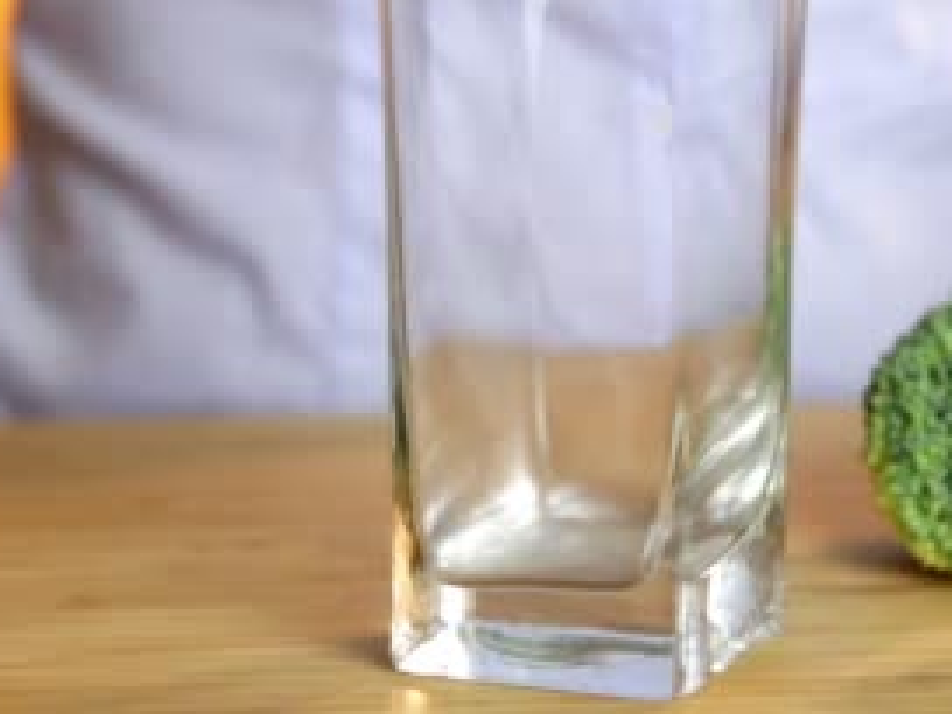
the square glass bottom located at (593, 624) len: 6.2 centimetres
